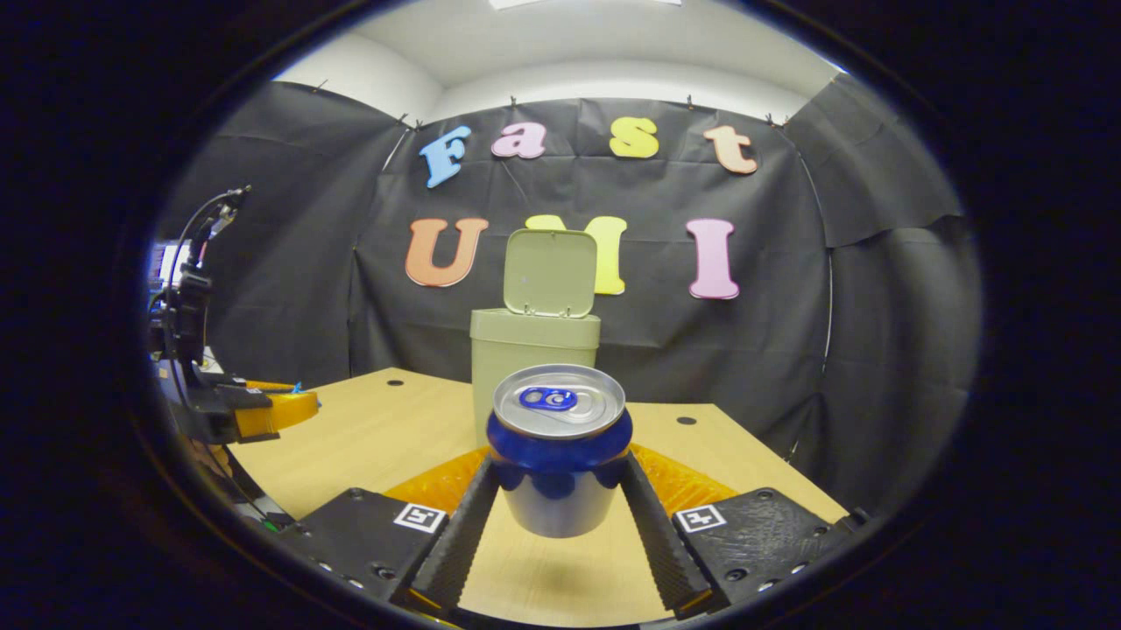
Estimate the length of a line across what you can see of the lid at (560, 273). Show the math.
Actual size: about 19.1 cm
Edges: (504, 270), (595, 275)
Apparent size = sqrt((595 - 504)^2 + (275 - 270)^2) = 91 px
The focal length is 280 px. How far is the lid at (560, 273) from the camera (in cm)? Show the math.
Distance = focal length * actual size / apparent size = 280 * 19.1 / 91 = 58.8 cm
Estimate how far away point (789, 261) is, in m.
0.701
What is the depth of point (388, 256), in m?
0.914
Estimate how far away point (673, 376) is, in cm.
83.9
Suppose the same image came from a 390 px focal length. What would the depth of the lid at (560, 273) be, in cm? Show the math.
Distance = focal length * actual size / apparent size = 390 * 19.1 / 91 = 81.9 cm
